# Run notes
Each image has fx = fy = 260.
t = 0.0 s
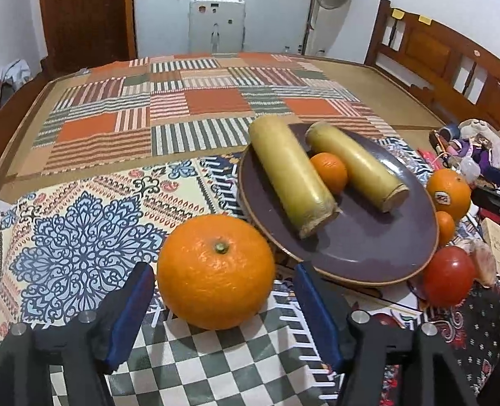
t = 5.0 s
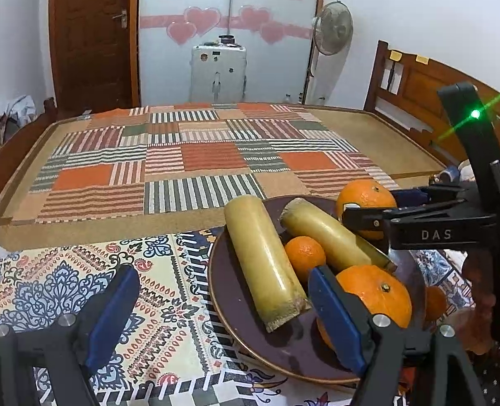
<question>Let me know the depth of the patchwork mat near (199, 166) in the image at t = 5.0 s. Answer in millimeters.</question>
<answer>about 703 mm</answer>
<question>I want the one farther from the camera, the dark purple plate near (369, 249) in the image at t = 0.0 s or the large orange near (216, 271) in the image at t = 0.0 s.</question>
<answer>the dark purple plate</answer>
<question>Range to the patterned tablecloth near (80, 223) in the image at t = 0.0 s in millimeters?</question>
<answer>about 182 mm</answer>
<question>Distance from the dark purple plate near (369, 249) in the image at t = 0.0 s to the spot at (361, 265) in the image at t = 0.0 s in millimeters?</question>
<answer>about 23 mm</answer>
